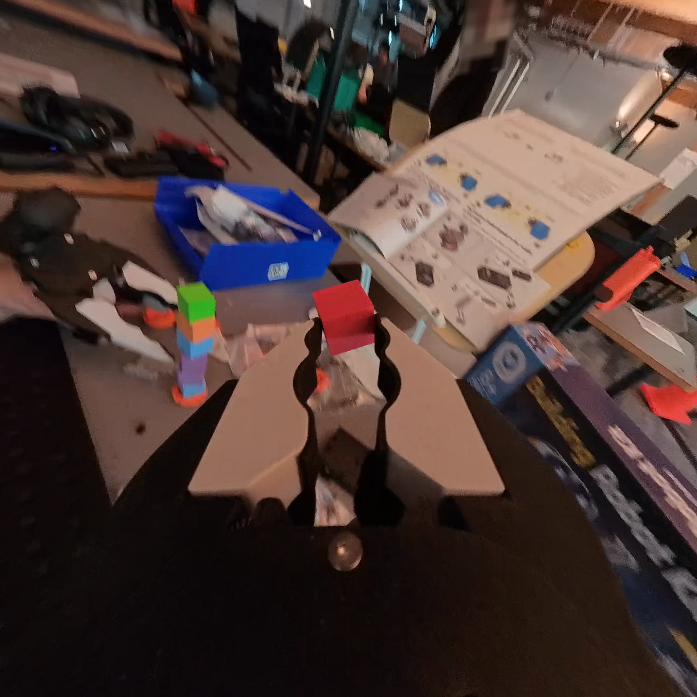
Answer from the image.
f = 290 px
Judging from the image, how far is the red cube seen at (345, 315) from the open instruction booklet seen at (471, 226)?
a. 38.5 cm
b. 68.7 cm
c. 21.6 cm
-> a
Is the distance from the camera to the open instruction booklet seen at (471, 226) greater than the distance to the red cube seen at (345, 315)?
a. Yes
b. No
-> a
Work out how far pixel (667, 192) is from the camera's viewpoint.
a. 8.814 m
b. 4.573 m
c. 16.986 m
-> b
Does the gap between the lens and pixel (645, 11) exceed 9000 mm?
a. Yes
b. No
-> b
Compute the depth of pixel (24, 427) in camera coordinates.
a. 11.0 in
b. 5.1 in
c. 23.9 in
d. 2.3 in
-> a
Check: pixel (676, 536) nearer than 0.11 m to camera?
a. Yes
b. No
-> b
